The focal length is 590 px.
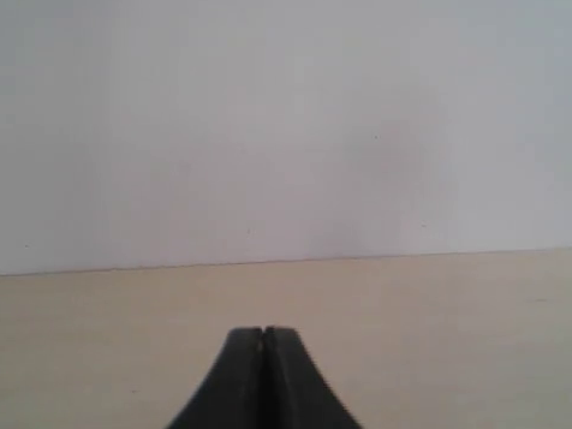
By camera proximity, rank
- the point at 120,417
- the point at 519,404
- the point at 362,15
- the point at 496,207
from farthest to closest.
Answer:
the point at 496,207 → the point at 362,15 → the point at 519,404 → the point at 120,417

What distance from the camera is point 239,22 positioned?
2.067 ft

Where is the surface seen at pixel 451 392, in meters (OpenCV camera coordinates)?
(0.143, 0.154, 0.523)

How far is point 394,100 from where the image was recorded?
2.369 feet

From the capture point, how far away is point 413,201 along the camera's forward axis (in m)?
0.79

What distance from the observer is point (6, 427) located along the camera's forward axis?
0.43 m

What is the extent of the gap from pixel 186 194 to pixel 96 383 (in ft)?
0.85

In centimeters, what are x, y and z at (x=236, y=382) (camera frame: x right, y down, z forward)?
(-0.8, 2.6, 9.2)

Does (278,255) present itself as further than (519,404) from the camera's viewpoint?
Yes

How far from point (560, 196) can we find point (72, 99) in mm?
666

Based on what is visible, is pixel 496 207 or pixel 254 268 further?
pixel 496 207

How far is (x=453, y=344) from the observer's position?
602mm

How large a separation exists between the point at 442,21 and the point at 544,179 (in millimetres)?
285

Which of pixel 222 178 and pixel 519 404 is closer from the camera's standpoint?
pixel 519 404

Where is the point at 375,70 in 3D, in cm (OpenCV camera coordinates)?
(10.5, -16.9, 69.9)

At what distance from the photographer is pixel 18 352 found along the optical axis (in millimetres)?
519

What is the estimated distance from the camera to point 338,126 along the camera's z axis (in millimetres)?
712

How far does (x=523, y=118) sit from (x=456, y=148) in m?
0.10

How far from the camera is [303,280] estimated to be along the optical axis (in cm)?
71.1

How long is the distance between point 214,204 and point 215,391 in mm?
616

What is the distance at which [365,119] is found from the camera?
2.362ft

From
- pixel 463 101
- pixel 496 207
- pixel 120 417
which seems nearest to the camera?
pixel 120 417
